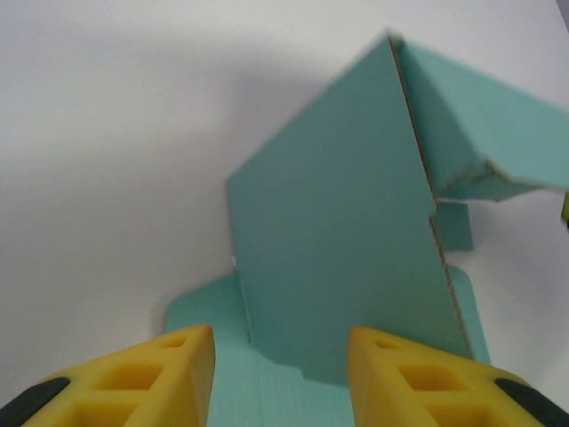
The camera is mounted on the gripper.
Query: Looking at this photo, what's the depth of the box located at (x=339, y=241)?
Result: 10.1 cm
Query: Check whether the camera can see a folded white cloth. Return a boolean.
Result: false
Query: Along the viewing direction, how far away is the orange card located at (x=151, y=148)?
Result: I can't find the orange card in this picture.
